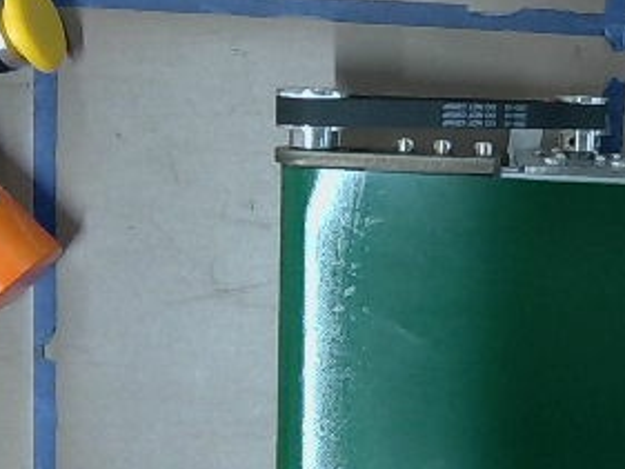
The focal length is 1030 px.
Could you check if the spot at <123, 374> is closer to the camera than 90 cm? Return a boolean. True
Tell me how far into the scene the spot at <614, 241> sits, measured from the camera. 35.7 cm
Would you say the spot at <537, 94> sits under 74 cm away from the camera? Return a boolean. True
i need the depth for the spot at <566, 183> 35.5 cm
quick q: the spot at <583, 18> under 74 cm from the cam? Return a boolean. True
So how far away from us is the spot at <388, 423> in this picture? 38.1 cm
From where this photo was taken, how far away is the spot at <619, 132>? 41.7 cm
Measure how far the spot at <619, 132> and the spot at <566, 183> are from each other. 7.7 cm
